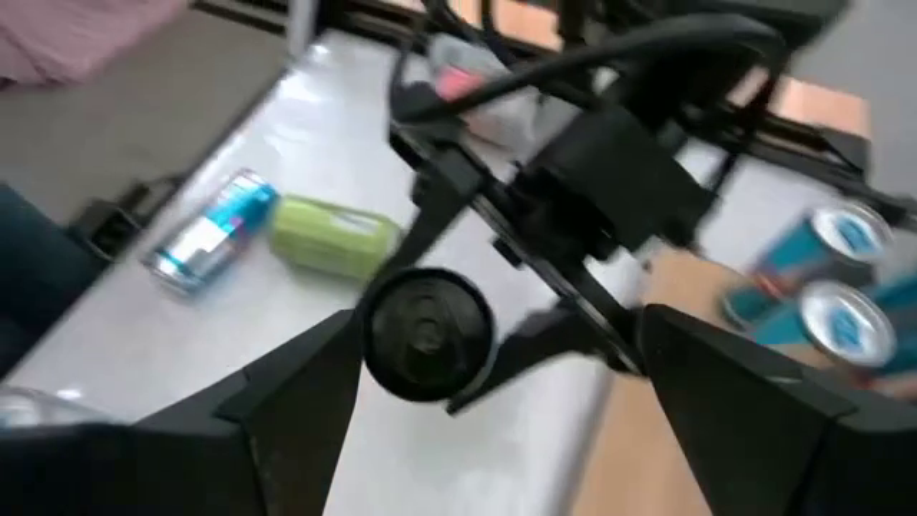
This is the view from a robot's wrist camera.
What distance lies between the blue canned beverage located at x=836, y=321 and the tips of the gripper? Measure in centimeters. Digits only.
28

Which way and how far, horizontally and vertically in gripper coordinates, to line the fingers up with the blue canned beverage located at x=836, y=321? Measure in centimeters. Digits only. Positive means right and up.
22, -8

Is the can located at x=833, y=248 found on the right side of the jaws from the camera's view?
Yes.

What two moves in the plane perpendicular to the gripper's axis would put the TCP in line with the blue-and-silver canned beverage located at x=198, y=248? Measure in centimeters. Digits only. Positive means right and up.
-26, -9

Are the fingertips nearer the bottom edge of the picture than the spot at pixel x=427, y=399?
No.

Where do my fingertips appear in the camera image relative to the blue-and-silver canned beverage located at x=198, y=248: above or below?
Below.

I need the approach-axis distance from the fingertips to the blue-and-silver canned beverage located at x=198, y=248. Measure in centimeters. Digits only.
32

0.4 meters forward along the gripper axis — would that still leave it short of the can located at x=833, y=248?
No.

